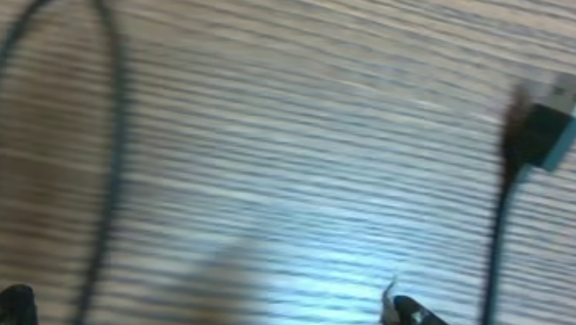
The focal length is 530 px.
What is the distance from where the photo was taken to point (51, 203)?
148mm

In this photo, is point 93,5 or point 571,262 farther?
point 571,262

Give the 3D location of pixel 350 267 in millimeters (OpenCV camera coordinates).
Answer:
(18, 31, 166)

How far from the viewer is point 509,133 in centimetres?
18.8

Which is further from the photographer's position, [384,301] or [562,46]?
[562,46]

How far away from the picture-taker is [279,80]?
173 mm

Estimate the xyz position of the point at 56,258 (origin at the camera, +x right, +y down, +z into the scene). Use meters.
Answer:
(-0.066, 0.028, 0.146)

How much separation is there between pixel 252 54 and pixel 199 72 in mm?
18

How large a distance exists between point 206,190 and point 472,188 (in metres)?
0.086

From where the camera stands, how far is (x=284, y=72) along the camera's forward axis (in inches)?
6.83

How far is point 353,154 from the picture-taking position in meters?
0.174

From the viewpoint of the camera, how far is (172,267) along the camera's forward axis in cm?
15.4

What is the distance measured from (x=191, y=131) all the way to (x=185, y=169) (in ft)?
0.039

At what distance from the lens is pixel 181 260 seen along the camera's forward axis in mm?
155

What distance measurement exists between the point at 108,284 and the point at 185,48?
7.7 centimetres

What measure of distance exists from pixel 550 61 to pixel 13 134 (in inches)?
7.19

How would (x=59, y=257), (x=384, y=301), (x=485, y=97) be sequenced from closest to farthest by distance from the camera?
(x=59, y=257) → (x=384, y=301) → (x=485, y=97)

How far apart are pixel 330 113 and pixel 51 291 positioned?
10.0 centimetres

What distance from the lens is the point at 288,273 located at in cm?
16.1

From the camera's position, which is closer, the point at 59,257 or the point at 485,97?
the point at 59,257

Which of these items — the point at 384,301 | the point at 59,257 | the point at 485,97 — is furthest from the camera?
the point at 485,97

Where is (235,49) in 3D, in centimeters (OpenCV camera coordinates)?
(-1.7, -3.7, 17.1)

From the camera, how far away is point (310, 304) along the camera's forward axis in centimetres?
16.1
